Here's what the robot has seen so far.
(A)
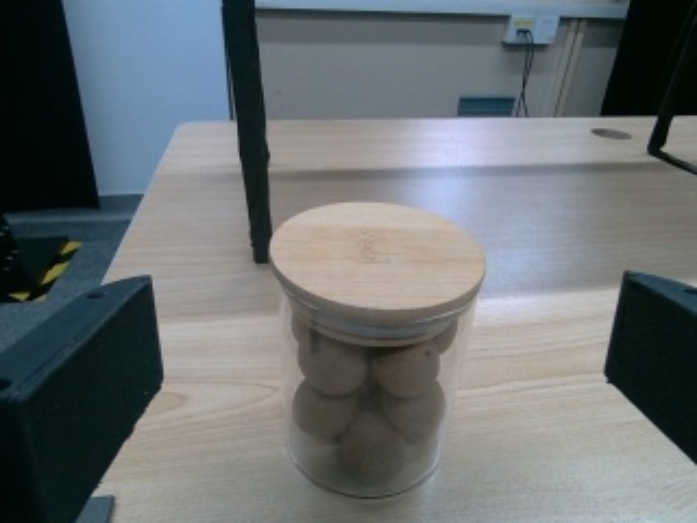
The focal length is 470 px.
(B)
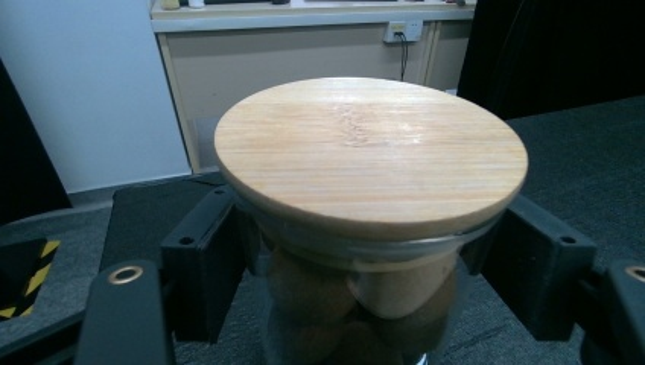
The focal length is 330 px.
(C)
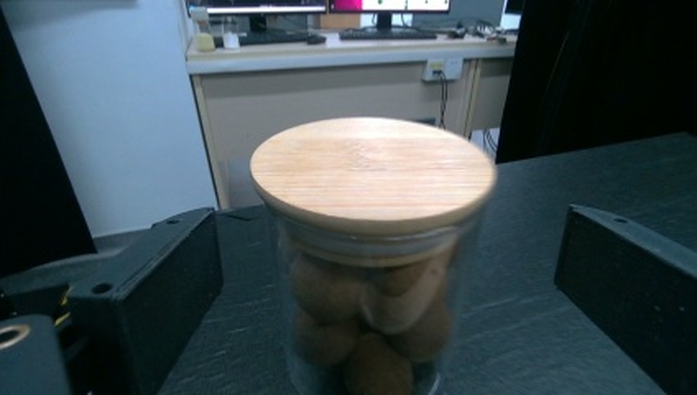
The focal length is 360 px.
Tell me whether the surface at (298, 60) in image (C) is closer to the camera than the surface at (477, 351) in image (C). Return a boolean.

false

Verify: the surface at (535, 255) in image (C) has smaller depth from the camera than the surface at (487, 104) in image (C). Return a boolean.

true

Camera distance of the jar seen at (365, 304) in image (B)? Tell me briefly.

Around 6.7 cm.

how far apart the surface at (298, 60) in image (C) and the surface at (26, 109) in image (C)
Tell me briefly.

approx 86.2 cm

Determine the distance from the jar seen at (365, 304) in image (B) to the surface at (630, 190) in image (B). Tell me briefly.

Best guess: 57.4 cm.

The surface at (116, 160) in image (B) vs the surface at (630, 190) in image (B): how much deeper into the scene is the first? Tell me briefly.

About 94.5 cm further away.

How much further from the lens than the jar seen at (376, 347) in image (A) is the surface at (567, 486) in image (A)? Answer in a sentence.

That's about 3.6 cm.

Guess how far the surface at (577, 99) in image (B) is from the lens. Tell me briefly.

133.2 cm from the camera.

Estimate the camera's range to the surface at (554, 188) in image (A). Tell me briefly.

43.3 cm or so.

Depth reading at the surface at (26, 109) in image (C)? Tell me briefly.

About 102.9 cm from the camera.

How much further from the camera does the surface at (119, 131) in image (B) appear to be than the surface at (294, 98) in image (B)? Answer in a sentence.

That's about 125.5 cm.

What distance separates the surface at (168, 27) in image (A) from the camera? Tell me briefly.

Somewhere near 147.9 cm.

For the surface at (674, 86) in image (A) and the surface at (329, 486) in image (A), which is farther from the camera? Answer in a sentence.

The surface at (674, 86) in image (A) is the farther one.

